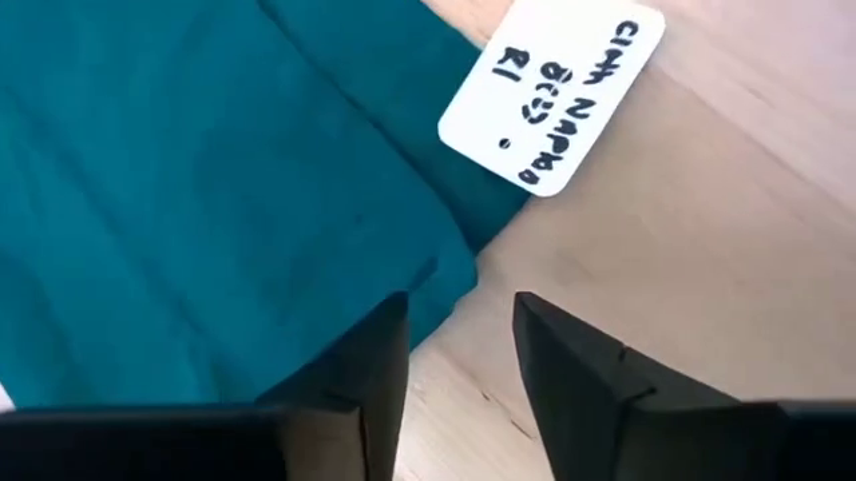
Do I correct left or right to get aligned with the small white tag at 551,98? Right
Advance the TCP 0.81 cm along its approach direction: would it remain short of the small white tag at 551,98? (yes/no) Yes
